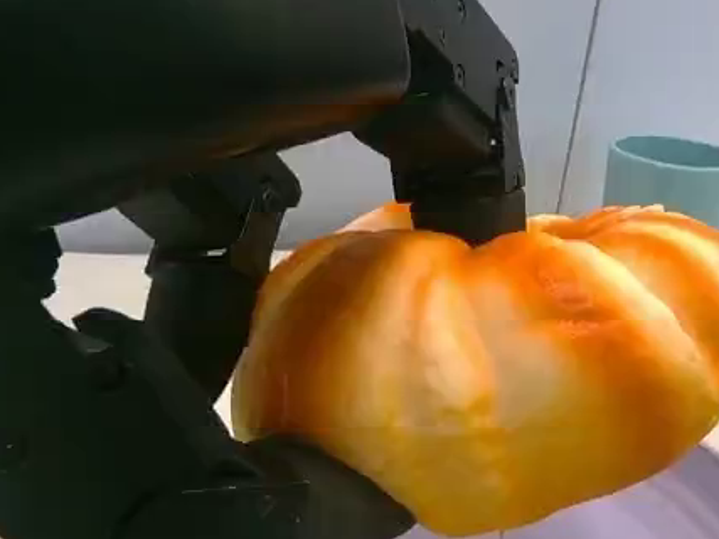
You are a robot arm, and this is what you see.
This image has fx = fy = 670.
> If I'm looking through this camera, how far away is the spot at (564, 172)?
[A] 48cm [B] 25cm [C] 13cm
[A]
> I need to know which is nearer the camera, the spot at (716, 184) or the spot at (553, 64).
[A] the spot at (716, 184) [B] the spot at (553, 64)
[A]
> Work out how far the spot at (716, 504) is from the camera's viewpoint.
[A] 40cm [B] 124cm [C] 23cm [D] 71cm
[C]
